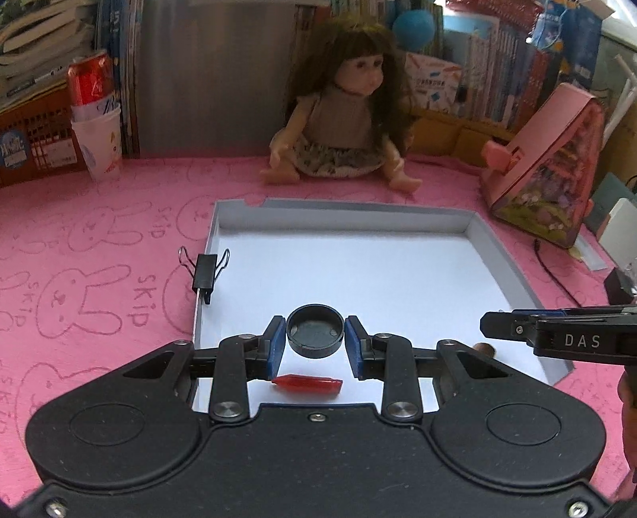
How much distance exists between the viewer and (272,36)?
13.42 inches

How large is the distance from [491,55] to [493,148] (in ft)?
0.752

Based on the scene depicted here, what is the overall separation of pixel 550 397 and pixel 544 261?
400mm

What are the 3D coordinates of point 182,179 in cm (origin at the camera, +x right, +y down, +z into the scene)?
(-17.6, -9.4, 35.3)

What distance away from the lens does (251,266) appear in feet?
0.844

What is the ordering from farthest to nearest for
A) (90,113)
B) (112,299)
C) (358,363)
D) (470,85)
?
1. (470,85)
2. (90,113)
3. (112,299)
4. (358,363)

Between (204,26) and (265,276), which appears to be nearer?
(265,276)

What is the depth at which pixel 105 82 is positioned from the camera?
10.03 inches

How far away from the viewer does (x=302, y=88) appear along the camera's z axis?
346 millimetres

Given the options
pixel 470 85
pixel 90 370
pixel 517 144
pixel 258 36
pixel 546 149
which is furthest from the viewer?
pixel 470 85

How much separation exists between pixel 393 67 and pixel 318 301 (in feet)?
1.045

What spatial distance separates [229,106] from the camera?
387 millimetres

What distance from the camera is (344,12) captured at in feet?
1.180

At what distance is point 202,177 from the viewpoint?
361mm

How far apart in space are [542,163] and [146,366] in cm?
47.0

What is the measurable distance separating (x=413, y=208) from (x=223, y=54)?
0.338 m

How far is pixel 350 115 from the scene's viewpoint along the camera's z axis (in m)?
0.363

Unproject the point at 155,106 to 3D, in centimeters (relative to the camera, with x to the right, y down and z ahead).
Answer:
(-24.1, -21.4, 35.5)

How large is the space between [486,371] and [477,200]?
427 millimetres

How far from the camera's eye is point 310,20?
0.330m

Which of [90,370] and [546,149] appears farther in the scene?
[546,149]

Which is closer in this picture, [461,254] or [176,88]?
[461,254]

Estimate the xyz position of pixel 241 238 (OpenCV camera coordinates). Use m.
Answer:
(-0.074, -0.013, 0.280)
